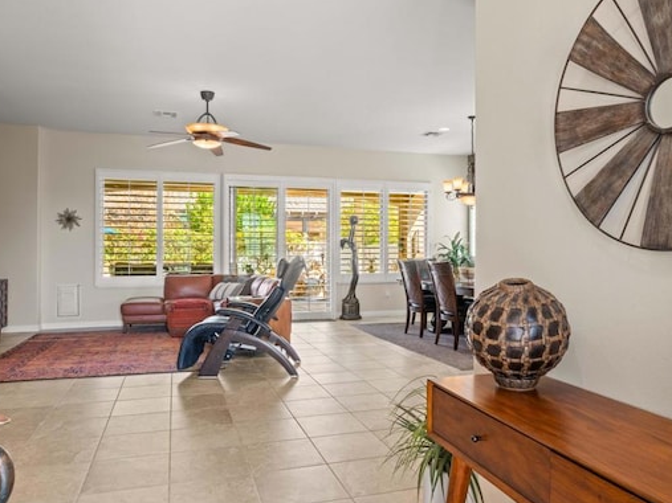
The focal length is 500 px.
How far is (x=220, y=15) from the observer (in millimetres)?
3735

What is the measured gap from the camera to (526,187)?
6.34 feet

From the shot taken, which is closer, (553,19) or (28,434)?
(553,19)

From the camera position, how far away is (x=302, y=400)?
402cm

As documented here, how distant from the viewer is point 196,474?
8.87 feet

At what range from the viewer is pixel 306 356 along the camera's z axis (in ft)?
18.7

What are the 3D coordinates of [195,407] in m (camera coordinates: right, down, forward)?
(-1.08, 1.20, 3.84)

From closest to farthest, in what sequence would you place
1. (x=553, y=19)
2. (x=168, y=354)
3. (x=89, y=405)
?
(x=553, y=19)
(x=89, y=405)
(x=168, y=354)

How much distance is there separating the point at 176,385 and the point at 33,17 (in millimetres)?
3181

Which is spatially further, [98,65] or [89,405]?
[98,65]

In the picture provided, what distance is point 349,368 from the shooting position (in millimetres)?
5096

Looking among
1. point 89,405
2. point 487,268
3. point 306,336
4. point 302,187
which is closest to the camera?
point 487,268

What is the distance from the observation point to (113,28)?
156 inches

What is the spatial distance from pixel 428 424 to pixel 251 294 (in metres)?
5.04

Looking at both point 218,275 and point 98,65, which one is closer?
point 98,65

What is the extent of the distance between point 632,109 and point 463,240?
799 centimetres

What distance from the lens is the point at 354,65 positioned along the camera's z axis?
477 cm

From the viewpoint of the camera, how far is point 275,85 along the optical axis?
17.6ft

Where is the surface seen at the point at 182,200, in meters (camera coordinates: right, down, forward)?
(-2.46, -0.82, 7.96)

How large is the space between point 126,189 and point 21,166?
1.41 m

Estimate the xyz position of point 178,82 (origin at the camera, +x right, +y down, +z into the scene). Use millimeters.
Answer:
(-1666, -1788, 5247)

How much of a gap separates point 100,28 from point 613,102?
390 cm

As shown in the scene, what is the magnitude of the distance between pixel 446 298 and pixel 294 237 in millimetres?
3240
